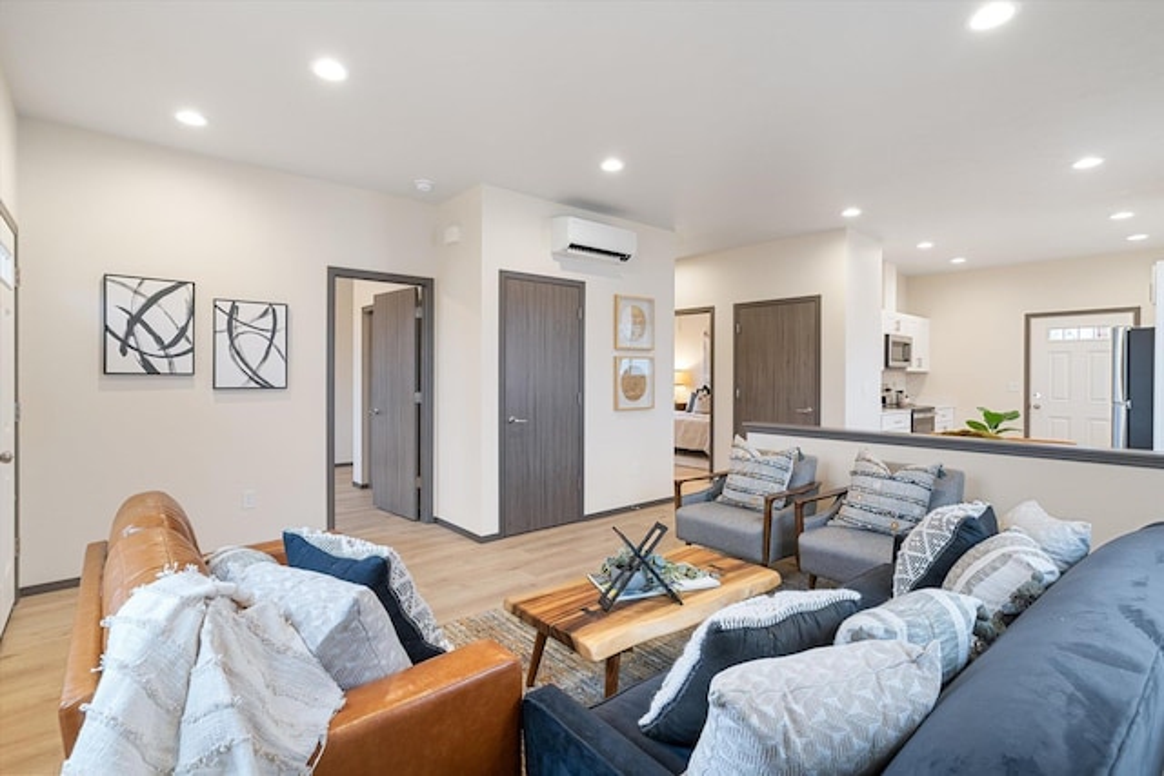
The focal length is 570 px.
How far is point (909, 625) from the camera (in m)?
1.188
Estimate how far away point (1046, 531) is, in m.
1.701
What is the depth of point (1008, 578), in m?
1.526
